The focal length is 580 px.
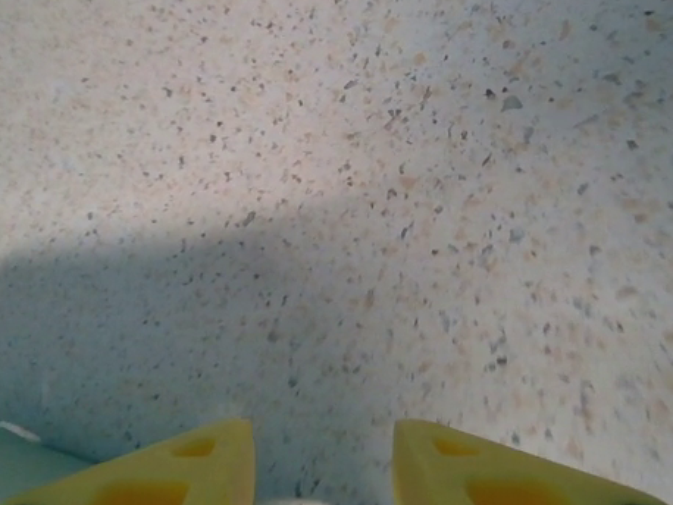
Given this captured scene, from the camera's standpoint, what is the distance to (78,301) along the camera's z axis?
11.08 inches

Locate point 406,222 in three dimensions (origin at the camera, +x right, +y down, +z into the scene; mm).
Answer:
(21, -9, 174)

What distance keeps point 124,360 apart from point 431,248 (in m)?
0.16

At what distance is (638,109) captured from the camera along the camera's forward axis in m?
0.14

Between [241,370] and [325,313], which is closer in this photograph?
[325,313]

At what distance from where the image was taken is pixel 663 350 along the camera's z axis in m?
0.14

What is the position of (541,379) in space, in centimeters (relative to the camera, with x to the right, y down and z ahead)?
(5.3, 3.3, 15.1)

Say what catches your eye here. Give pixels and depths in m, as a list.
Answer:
- grainy table (429, 96): 0.169 m

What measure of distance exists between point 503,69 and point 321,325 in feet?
0.32

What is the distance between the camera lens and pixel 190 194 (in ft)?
0.76

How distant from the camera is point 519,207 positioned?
6.07 inches

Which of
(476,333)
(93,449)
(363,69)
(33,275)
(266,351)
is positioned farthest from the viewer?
(33,275)

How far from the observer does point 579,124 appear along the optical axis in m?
0.14

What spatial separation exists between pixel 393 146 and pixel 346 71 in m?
0.03

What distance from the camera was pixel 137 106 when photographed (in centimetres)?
25.5

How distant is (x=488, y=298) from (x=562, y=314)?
0.064 ft

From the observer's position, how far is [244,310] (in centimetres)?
21.3

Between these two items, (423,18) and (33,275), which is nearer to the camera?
(423,18)
